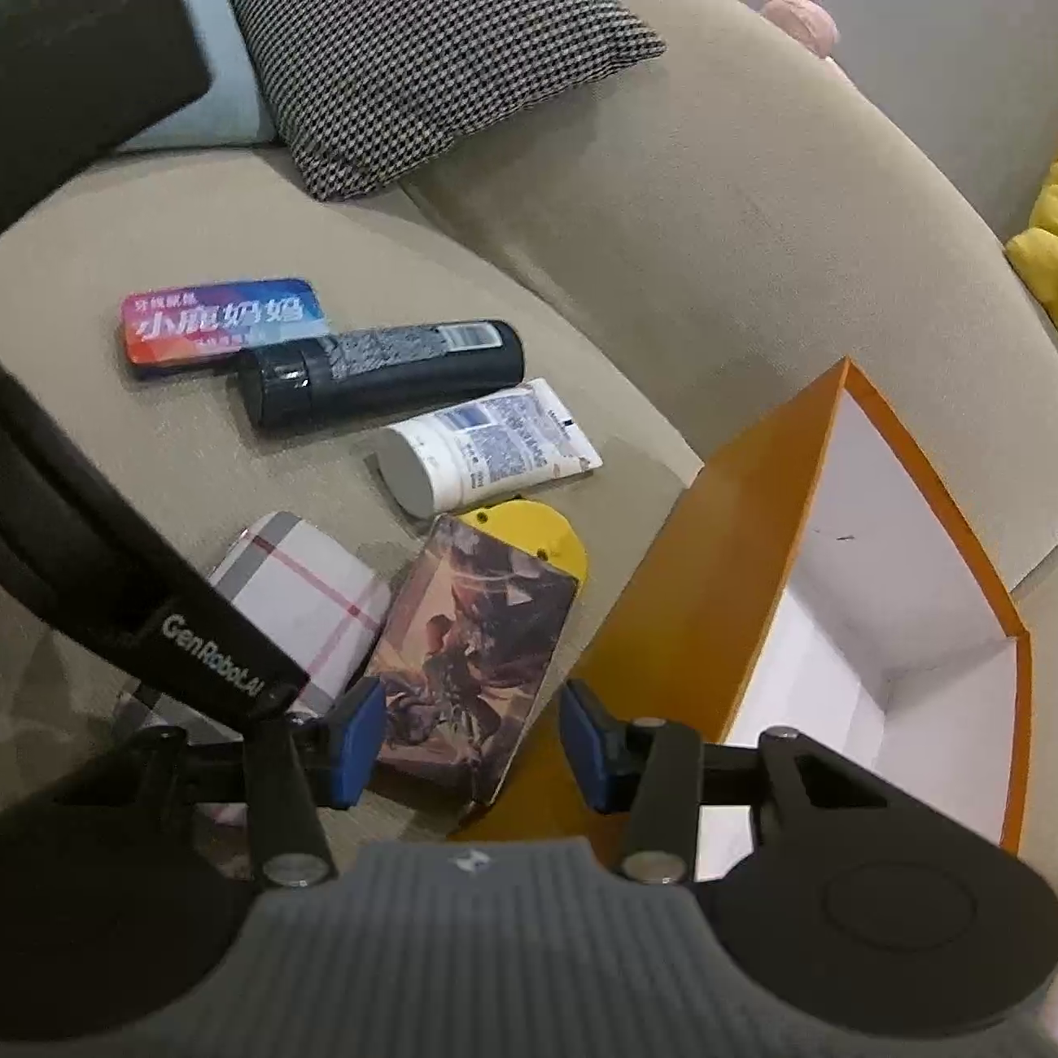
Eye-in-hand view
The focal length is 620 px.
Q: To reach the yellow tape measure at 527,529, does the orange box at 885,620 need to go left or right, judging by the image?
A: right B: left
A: B
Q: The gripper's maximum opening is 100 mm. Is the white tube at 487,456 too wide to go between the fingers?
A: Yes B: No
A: B
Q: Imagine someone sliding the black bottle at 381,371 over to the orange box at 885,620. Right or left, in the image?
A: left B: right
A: B
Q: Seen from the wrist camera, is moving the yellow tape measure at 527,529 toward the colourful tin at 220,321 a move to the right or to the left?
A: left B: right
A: A
